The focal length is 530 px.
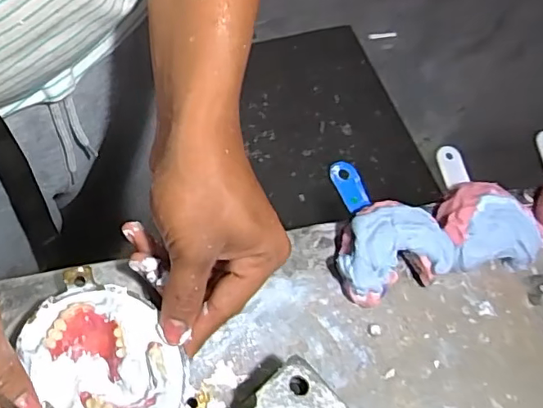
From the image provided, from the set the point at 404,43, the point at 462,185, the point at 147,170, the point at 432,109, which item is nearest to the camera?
the point at 462,185

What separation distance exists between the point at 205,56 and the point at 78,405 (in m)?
0.21

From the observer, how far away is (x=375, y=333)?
0.39 m

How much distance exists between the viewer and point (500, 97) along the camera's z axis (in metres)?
1.83

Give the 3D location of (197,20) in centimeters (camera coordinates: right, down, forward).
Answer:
(-4.3, -10.2, 29.6)

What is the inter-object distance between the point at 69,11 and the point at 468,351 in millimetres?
342

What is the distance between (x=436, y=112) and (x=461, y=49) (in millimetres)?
386

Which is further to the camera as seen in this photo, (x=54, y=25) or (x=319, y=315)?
(x=319, y=315)

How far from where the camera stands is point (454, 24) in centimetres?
194.3

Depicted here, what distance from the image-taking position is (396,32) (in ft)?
6.17

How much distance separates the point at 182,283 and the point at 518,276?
0.26 meters

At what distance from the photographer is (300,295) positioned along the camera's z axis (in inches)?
15.27

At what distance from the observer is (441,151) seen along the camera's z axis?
465 mm

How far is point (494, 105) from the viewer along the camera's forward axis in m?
1.81

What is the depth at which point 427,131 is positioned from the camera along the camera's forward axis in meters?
1.61

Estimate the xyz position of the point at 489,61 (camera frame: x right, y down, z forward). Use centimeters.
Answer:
(64.0, -43.5, 184.3)

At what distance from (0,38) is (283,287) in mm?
244

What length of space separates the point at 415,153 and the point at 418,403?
4.010 ft

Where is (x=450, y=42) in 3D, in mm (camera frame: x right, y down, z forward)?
(556, -529, 1936)

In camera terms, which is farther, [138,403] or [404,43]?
[404,43]

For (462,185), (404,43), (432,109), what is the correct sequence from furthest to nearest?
(404,43), (432,109), (462,185)

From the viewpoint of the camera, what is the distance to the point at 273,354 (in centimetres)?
36.5

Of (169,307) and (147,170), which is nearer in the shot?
(169,307)
